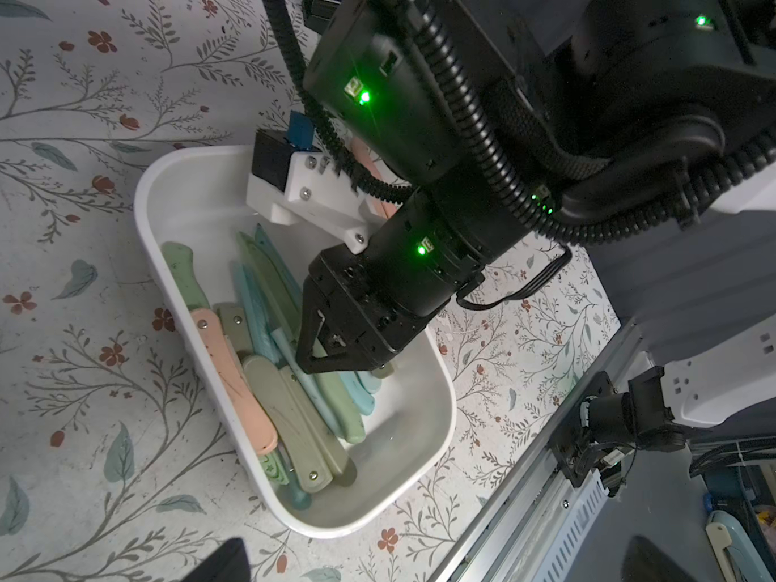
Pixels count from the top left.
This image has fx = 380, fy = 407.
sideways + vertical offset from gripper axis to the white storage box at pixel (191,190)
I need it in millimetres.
It's 165 millimetres to the left and 56 millimetres up.
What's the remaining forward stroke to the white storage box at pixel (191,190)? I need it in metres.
0.213 metres from the fingertips.
